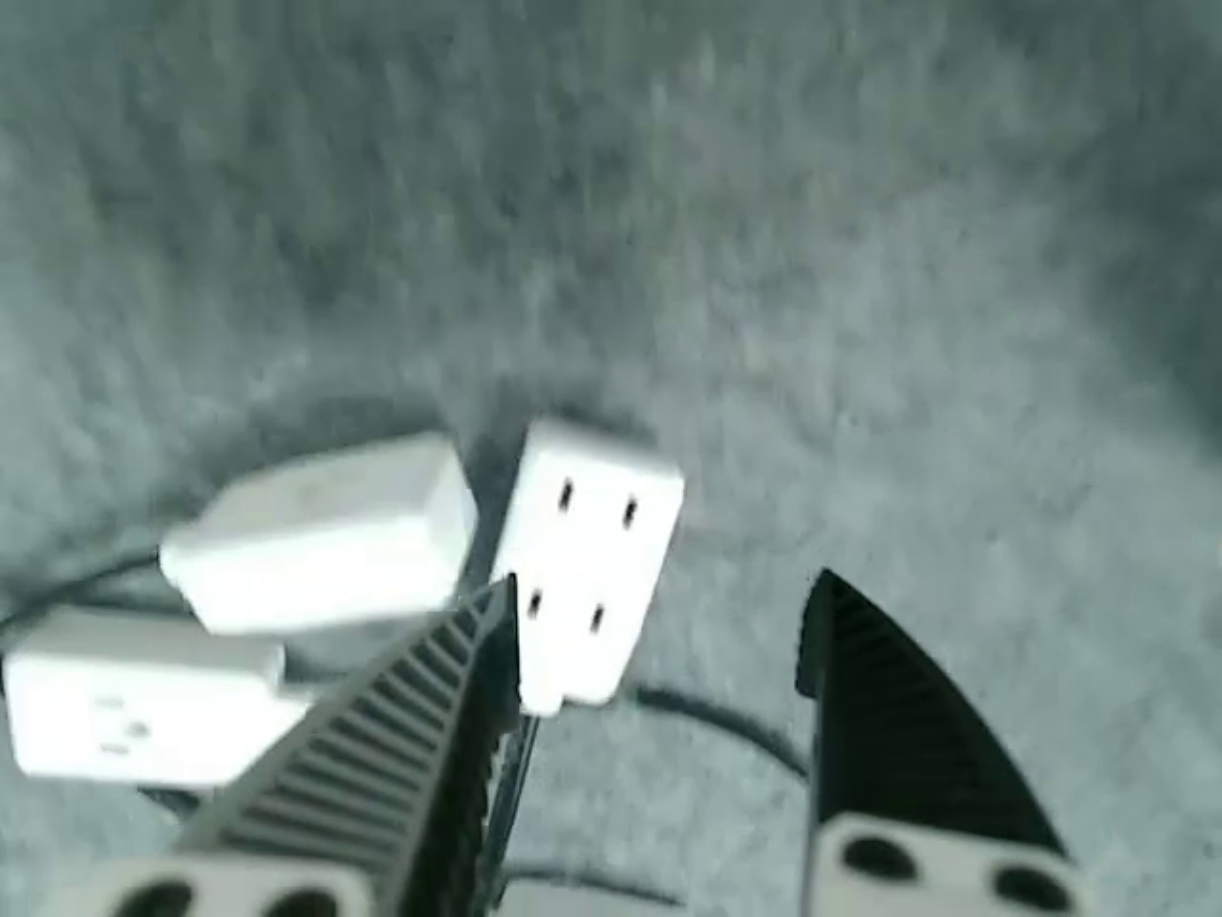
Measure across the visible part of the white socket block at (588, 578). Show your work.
Physical size ≈ 3.0 cm
Edges: (497, 555), (651, 595)
Size in the image = √((651 − 497)² + (595 − 555)²) = 159 px
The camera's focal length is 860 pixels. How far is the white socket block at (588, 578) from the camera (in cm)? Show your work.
Depth = focal length × physical size ÷ size in the image = 860 × 3.0 ÷ 159 = 16.2 cm
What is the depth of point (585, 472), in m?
0.16
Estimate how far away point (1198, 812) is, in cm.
21.7
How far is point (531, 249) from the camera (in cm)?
15.9
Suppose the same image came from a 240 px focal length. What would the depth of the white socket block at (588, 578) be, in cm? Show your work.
Depth = focal length × physical size ÷ size in the image = 240 × 3.0 ÷ 159 = 4.5 cm
